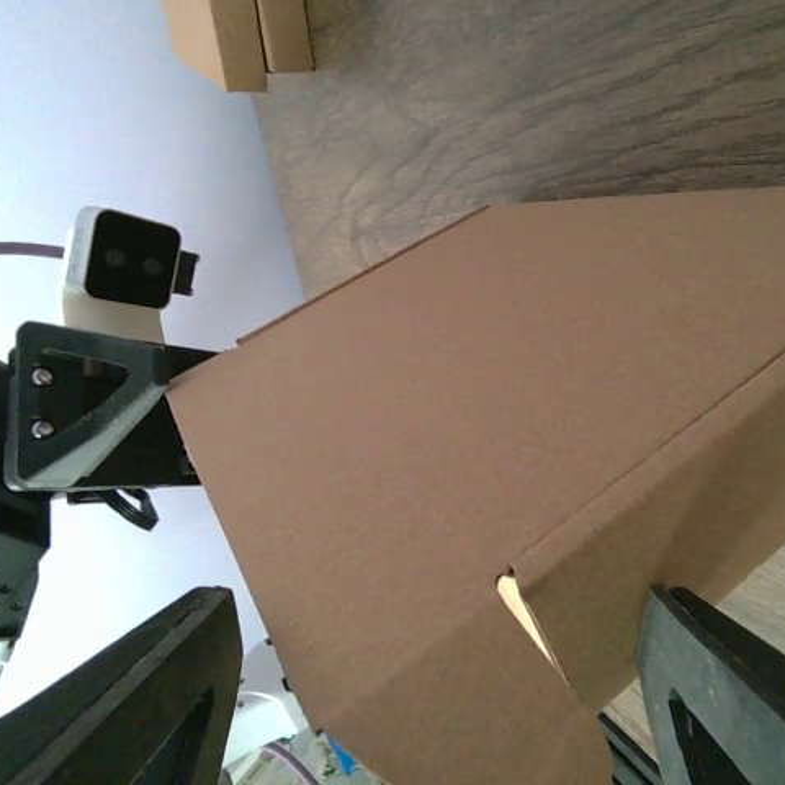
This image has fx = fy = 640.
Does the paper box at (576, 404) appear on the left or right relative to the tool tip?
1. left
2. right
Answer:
2
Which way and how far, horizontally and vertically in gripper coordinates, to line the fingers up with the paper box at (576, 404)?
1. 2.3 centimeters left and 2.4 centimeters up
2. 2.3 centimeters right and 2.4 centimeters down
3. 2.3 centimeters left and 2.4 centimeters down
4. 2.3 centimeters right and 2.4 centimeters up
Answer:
4
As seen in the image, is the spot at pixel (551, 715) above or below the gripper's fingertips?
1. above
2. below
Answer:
2
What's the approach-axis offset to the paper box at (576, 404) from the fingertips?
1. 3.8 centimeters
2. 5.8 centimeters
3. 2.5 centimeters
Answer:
3
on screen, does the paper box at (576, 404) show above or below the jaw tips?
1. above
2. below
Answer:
1
